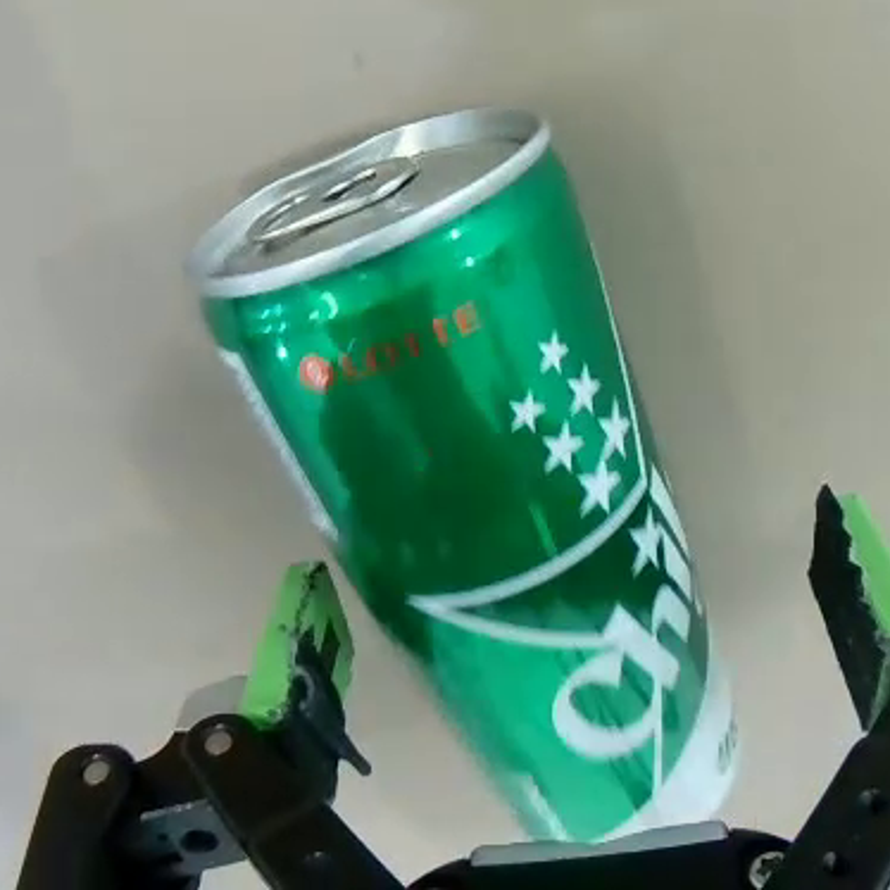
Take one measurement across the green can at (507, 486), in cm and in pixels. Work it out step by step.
True span ≈ 4.6 cm
Endpoints: (332, 546), (650, 439)
Apparent span = sqrt((650 - 332)^2 + (546 - 439)^2) = 336 px
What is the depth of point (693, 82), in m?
0.13
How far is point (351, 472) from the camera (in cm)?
10.4
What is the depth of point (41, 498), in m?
0.15
